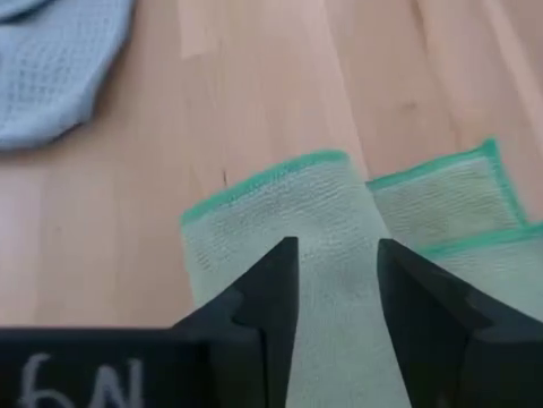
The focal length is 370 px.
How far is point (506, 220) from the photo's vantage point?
15.6 cm

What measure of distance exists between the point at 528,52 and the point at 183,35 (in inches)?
7.98

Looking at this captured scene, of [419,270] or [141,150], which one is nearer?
[419,270]

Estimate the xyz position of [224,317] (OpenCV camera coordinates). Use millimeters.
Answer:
(-8, 20, 64)

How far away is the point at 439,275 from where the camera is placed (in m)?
0.079

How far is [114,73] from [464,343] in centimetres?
25.4

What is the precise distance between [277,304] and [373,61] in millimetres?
166

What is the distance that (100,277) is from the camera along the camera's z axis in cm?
19.8

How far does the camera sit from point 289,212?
14.1 cm

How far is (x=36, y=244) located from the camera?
0.216m

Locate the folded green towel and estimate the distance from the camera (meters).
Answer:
[312, 237], 0.140 meters

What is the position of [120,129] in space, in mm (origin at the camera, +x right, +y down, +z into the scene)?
(-90, -45, 228)

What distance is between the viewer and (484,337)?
55 mm

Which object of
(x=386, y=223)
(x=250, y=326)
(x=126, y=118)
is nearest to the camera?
(x=250, y=326)

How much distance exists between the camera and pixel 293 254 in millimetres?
100

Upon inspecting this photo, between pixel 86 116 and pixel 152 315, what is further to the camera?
pixel 86 116

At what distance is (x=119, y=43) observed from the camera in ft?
0.807

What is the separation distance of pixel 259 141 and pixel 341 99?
1.96 inches
